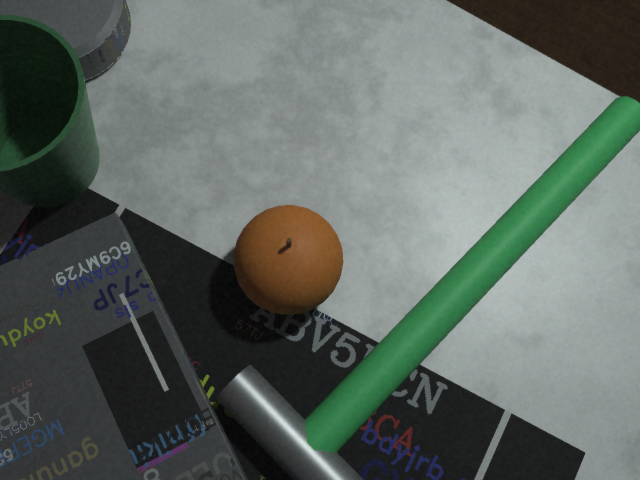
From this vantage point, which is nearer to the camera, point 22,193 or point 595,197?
point 22,193

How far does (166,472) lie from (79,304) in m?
0.104

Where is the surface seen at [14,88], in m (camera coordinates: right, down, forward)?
(-0.179, -0.089, 0.438)

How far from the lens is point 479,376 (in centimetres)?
43.8

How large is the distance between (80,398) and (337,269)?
0.506 ft

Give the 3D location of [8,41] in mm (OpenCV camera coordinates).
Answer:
(-169, -108, 404)

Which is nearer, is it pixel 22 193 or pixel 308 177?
pixel 22 193

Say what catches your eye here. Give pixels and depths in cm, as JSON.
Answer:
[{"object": "cup", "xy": [42, 116], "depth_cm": 46.7}]

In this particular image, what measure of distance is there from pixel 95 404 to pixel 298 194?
17.1 centimetres

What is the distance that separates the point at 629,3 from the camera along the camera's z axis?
5.280 feet

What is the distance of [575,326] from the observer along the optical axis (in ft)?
1.475

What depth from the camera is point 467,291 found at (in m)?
0.427

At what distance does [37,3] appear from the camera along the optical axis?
0.456 metres

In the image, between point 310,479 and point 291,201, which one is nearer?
point 310,479

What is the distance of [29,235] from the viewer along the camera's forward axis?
450 mm

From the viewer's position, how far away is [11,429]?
1.289 ft

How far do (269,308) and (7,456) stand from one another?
0.156 m

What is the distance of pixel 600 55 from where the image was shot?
1.569 meters
